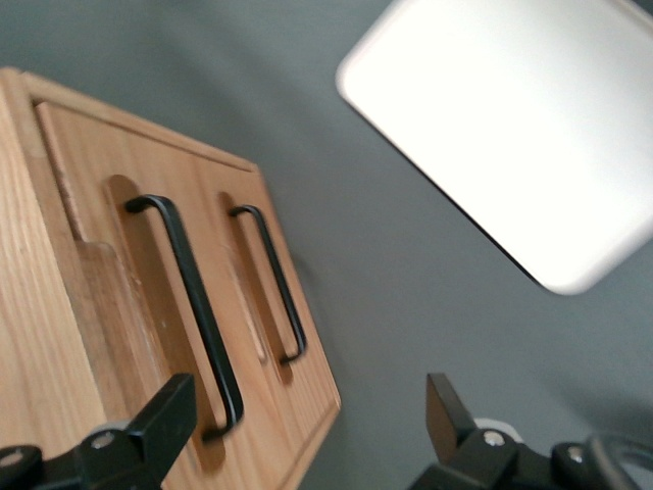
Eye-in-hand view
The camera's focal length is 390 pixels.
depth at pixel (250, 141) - 0.529 meters
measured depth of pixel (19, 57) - 0.621 meters
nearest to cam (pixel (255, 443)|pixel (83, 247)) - pixel (83, 247)
